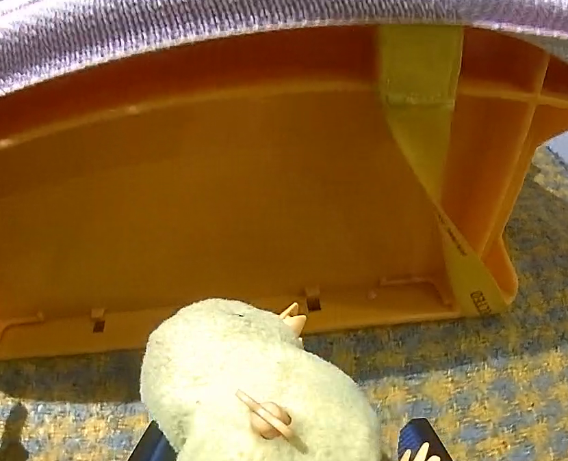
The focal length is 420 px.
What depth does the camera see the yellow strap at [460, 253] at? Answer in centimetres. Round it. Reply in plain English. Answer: 17 cm, roughly.
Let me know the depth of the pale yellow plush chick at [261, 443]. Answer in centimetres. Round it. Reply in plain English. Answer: I'd estimate 8 cm.
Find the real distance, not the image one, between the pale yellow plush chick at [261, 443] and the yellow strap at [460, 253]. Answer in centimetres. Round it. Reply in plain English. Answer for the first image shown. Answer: I'd say 12 cm.
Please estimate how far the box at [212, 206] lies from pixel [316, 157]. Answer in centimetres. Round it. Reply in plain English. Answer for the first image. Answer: Straight line: 4 cm.
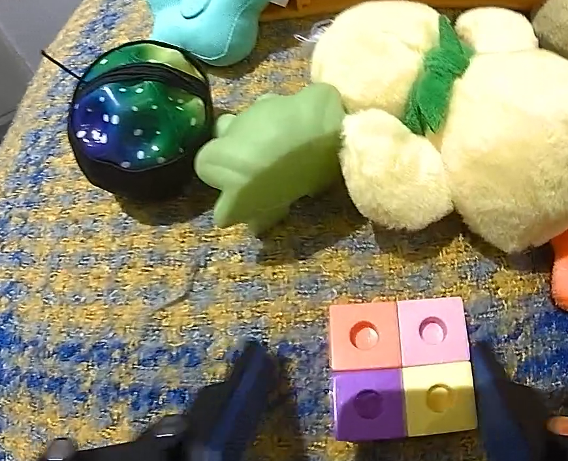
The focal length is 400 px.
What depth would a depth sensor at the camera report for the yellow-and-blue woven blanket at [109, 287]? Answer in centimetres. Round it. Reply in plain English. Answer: Somewhere near 16 cm.
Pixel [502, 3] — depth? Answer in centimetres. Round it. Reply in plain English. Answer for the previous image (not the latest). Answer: 9 cm, roughly.
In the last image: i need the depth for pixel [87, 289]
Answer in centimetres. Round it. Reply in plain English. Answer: It's roughly 16 cm from the lens.
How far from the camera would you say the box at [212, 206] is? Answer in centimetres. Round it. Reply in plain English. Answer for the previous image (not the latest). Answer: The box at [212, 206] sits about 16 cm away.
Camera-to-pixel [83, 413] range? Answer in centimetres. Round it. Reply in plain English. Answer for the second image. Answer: Pixel [83, 413] sits about 14 cm away.
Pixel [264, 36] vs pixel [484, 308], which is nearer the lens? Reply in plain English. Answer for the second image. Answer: pixel [484, 308]
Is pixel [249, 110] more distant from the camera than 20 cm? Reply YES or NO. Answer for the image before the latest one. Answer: NO.
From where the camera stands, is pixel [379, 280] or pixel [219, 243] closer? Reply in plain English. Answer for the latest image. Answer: The closer one is pixel [379, 280].
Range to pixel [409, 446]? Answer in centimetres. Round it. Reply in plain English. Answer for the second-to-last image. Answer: It's about 10 cm away.
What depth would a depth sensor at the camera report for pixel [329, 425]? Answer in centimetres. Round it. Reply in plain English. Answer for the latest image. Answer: 11 cm.
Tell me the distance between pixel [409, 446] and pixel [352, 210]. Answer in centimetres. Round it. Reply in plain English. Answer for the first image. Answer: Looks like 9 cm.
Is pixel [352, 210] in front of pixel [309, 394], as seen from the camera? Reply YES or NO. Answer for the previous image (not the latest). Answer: NO.
